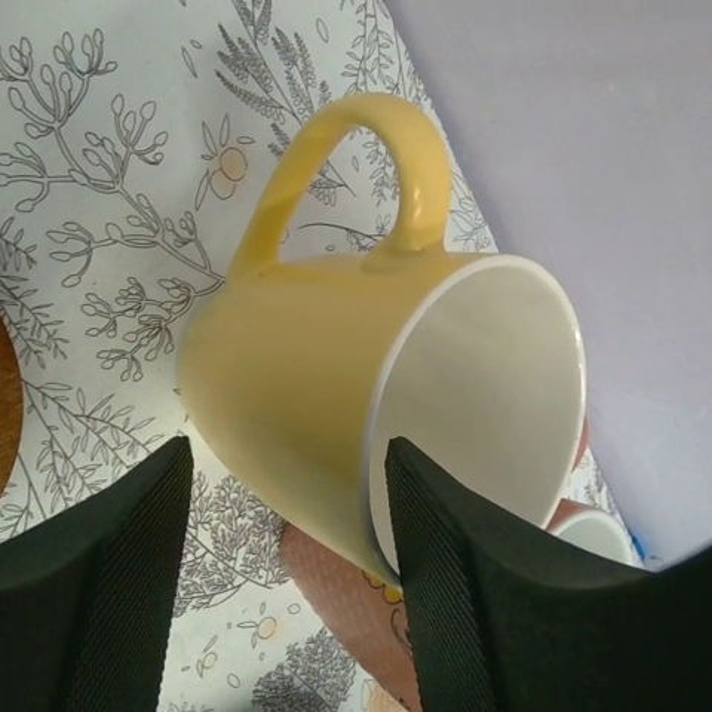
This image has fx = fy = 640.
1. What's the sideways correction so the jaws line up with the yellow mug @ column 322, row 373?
right by 0.7 centimeters
